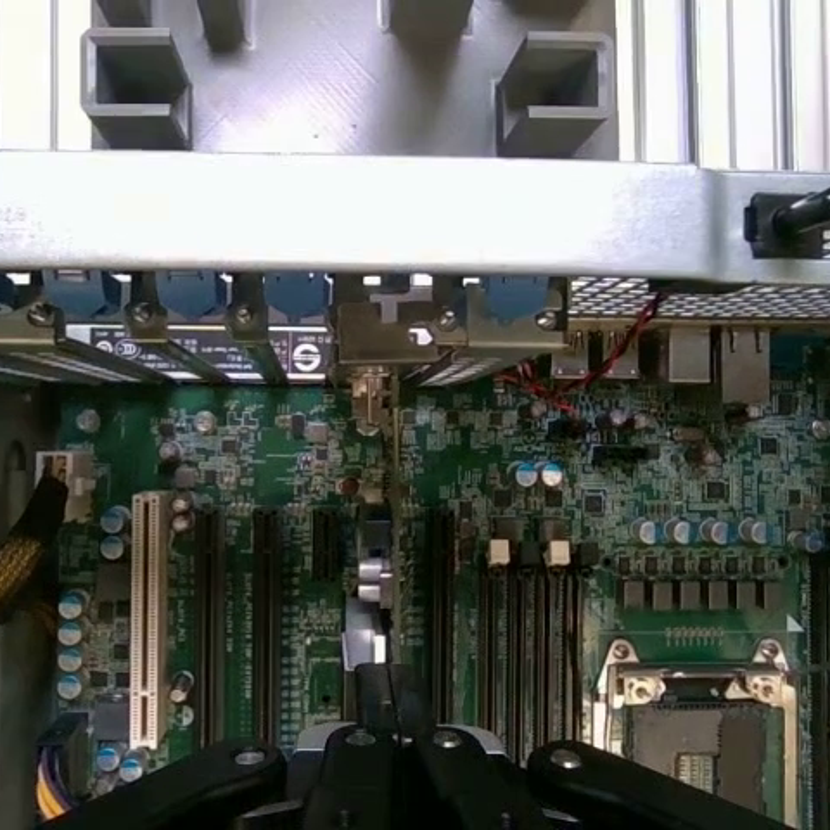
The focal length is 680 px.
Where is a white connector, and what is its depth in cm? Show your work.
Location: (147, 612)
Endpoints: (149, 749), (151, 491)
Apparent size = sqrt((151 - 149)^2 + (749 - 491)^2) = 258 px
Physical size ≈ 8.7 cm
Depth = focal length * physical size / apparent size = 680 * 8.7 / 258 = 22.9 cm
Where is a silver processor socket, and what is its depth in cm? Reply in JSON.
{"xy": [690, 716], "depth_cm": 24.6}
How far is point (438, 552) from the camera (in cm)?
23.6
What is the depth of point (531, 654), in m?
0.24
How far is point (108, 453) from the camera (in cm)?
24.5
